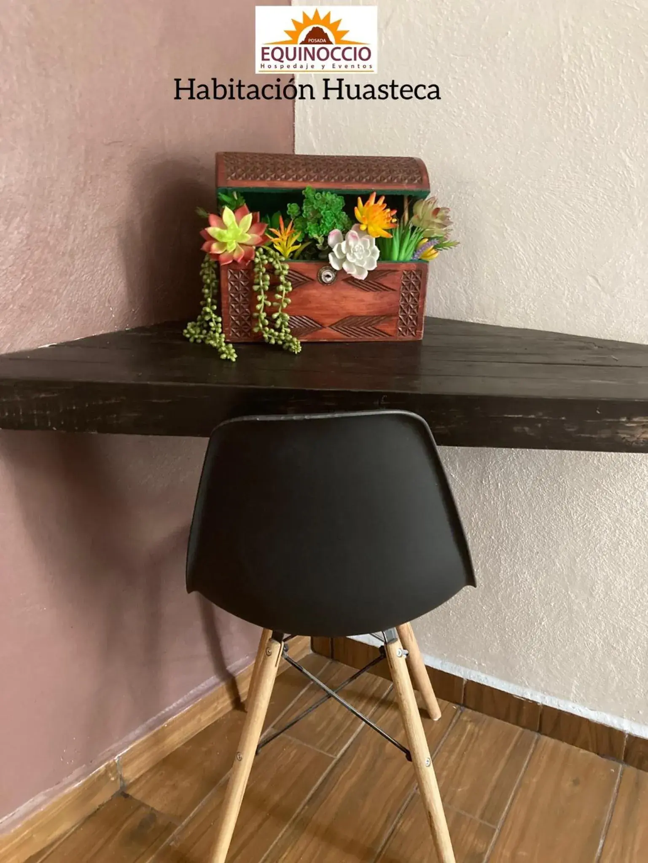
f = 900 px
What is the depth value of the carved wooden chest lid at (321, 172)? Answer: ~155.6cm
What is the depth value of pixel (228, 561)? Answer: ~134.5cm
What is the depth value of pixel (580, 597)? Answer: ~182.7cm
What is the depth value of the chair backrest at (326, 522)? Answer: ~128.4cm
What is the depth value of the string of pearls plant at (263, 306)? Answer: ~153.3cm
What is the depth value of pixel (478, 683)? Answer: ~200.3cm
